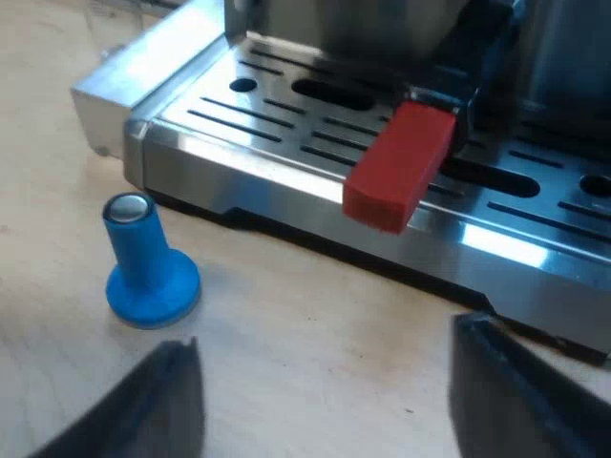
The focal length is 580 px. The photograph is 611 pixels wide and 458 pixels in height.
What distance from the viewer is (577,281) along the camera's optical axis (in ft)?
0.916

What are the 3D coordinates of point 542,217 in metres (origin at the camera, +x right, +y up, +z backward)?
(0.117, 0.011, -0.300)

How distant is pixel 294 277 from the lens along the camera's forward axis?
346mm

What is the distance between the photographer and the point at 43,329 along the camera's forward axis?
1.054 ft

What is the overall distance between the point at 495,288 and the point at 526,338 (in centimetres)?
4.0

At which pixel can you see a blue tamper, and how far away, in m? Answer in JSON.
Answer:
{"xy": [143, 262], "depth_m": 0.298}

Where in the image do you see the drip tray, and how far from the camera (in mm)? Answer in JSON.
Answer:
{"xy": [286, 124], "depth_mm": 358}

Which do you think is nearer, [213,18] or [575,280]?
[575,280]

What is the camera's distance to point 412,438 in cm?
27.9

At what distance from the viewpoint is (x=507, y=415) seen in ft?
0.298

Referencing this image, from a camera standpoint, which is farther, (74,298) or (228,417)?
(74,298)

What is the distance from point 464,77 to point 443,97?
1.3 cm

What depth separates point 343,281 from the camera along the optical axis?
0.343 m

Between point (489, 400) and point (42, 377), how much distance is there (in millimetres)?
267

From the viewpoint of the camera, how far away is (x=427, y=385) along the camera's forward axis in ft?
0.978

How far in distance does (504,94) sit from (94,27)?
32.7 centimetres

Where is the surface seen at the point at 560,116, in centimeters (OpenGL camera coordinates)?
(15.0, 7.5, -35.8)

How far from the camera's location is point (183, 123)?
1.163 ft

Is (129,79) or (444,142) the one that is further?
(129,79)
